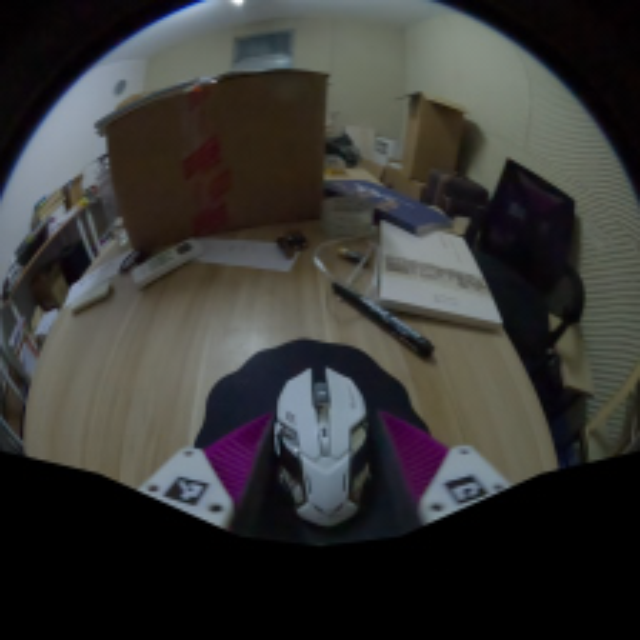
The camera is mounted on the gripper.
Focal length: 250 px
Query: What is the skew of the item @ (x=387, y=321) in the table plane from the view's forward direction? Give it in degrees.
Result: About 43 deg
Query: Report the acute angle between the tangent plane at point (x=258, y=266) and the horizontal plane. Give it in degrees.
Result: About 0 deg
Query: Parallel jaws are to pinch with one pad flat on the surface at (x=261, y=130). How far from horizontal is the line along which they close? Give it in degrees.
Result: About 1 deg
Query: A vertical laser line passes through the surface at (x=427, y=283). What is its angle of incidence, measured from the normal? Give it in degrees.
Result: About 2 deg
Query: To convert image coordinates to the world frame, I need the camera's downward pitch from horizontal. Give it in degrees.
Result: About 46 deg
